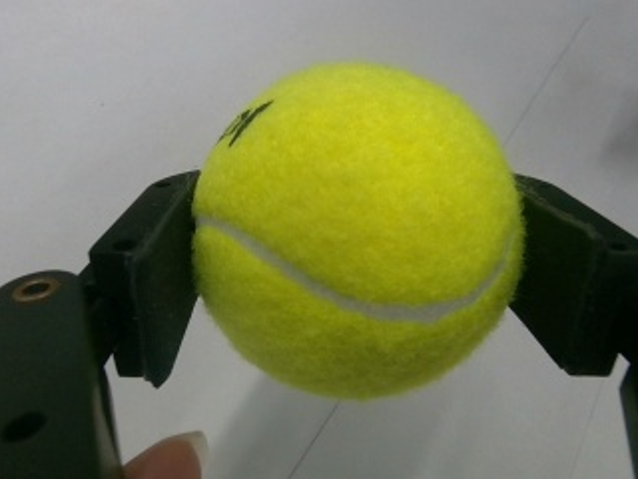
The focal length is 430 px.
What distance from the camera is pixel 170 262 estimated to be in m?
0.086

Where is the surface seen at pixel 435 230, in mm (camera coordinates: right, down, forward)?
(20, -2, 74)

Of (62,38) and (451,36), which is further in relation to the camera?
(451,36)

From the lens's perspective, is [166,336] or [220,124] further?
[220,124]

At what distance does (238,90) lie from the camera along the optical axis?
9.83 inches

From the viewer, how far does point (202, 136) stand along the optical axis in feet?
0.757

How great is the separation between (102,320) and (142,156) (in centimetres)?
16.3

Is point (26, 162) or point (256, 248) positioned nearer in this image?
point (256, 248)

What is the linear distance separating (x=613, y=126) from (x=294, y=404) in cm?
26.3

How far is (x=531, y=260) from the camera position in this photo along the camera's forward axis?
9.7cm

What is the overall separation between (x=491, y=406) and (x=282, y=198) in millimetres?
154

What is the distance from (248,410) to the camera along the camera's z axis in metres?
0.170

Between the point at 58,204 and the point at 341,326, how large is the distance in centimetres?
18.0

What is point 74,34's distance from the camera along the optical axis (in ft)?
0.844

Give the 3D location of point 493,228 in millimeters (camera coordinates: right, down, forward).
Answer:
(32, -2, 80)

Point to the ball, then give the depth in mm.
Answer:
(355,230), 73 mm

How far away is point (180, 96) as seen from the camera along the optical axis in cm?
24.2

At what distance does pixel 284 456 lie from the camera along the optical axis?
6.45 inches
